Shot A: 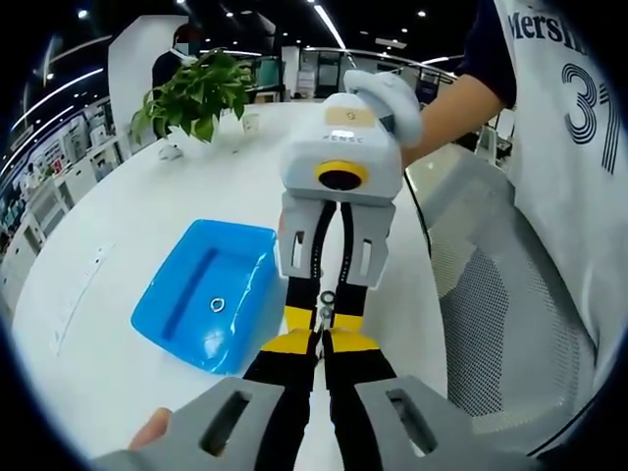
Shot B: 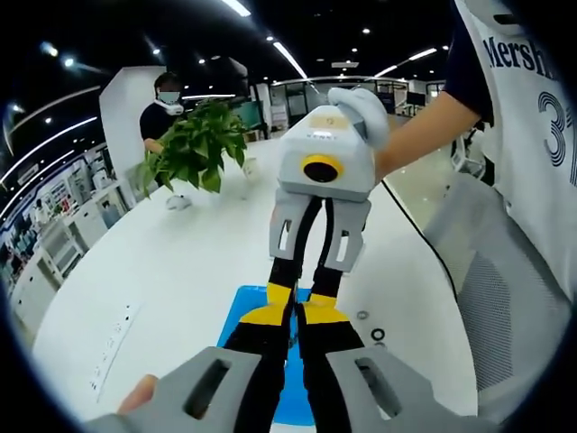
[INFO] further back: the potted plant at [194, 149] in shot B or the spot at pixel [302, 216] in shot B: The potted plant at [194, 149] in shot B.
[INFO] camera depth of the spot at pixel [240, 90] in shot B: 153.4cm.
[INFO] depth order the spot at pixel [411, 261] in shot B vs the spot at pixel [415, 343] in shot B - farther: The spot at pixel [411, 261] in shot B.
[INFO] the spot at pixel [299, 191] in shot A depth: 13.8cm.
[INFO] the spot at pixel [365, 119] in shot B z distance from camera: 11.4cm.
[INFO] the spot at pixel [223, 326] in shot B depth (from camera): 24.3cm.
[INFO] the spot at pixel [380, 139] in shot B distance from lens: 12.0cm.
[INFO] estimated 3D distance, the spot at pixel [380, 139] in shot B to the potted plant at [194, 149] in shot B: 45.0cm.
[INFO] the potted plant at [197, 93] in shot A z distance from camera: 34.8cm.
